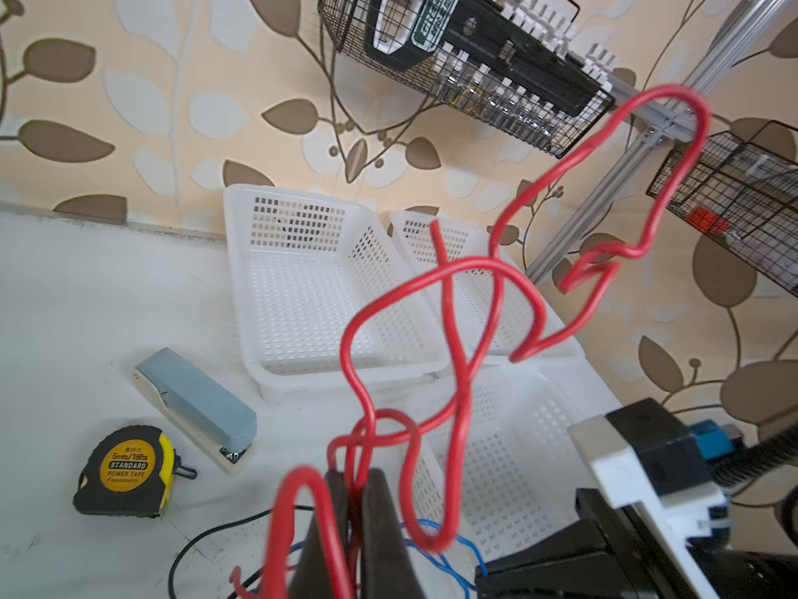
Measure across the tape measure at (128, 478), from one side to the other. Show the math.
Physical span ≈ 7.9 cm
Edge pixels: (96, 448), (162, 511)
Span in the image = √((162 - 96)² + (511 - 448)²) = 91 px
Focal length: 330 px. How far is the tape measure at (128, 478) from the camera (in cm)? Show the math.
Depth = focal length × physical span / span in the image = 330 × 7.9 / 91 = 28.6 cm
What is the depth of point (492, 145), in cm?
63.5
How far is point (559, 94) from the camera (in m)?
0.416
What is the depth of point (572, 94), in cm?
41.8
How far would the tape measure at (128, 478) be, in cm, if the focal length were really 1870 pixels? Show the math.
Depth = focal length × physical span / span in the image = 1870 × 7.9 / 91 = 162.3 cm
